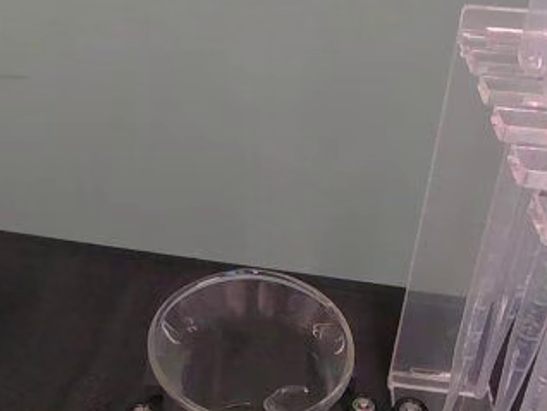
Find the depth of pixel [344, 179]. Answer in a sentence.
The estimated depth of pixel [344, 179] from the camera is 69.3 centimeters.
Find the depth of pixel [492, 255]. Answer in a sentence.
The estimated depth of pixel [492, 255] from the camera is 25.8 centimeters.
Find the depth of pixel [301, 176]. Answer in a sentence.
The estimated depth of pixel [301, 176] from the camera is 69.7 centimeters.
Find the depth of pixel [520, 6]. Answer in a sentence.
The estimated depth of pixel [520, 6] from the camera is 56.3 centimeters.
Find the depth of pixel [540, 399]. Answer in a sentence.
The estimated depth of pixel [540, 399] from the camera is 17.1 centimeters.
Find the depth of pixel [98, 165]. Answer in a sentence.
The estimated depth of pixel [98, 165] from the camera is 72.3 centimeters.
